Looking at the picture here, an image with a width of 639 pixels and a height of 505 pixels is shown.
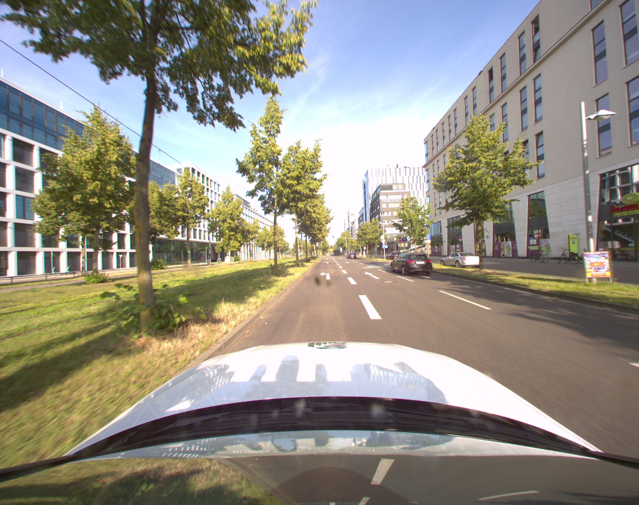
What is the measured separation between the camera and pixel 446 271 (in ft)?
50.5

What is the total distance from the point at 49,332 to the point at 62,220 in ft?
89.3

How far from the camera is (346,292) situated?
9019 millimetres

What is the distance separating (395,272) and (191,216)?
2053 centimetres

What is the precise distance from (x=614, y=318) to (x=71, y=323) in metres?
12.3

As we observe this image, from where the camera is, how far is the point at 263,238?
172 feet

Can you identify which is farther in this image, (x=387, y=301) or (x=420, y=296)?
(x=420, y=296)

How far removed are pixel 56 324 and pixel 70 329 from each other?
1.13 meters

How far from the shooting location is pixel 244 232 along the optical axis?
142 feet

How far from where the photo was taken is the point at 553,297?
7.59 meters

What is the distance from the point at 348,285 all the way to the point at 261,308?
17.7 ft

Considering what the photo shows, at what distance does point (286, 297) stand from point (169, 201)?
21.2m

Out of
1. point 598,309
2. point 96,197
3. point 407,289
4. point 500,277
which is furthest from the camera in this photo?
point 96,197

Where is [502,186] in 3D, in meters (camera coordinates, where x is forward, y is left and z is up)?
(11.49, -8.60, 3.07)

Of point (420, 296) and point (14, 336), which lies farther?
point (420, 296)

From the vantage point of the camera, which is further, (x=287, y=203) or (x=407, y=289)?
(x=287, y=203)

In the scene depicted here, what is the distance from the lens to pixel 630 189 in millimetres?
17148

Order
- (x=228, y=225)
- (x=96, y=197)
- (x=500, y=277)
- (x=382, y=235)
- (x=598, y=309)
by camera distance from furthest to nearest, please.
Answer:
(x=382, y=235), (x=228, y=225), (x=96, y=197), (x=500, y=277), (x=598, y=309)

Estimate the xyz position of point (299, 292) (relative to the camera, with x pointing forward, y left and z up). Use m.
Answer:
(9.22, 0.93, -1.58)

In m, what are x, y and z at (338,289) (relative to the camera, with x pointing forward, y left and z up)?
(9.88, -0.59, -1.55)

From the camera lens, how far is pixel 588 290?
295 inches

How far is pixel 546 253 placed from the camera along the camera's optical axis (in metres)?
20.5

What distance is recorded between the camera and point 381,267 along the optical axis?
75.7 feet
